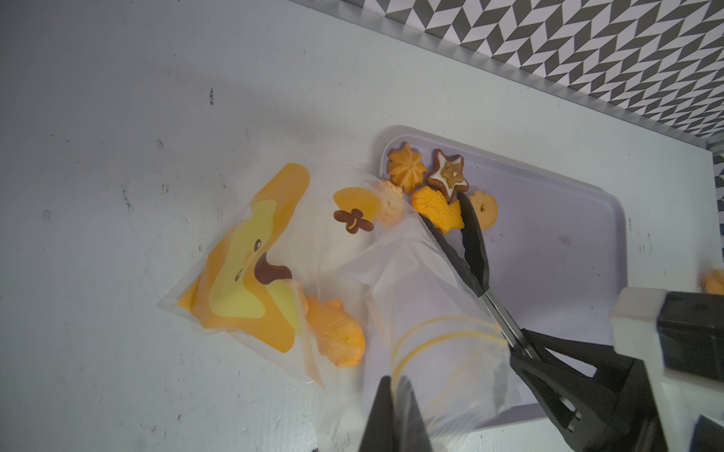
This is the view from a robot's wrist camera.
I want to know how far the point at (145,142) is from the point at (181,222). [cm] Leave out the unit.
6.4
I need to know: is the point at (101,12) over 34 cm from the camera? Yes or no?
no
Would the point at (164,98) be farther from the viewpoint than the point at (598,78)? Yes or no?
no
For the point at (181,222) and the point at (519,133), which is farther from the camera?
point at (519,133)
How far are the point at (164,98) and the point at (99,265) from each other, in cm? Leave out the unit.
12.9
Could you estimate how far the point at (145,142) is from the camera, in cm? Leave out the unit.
19.7
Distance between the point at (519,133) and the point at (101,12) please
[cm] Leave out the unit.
43.3
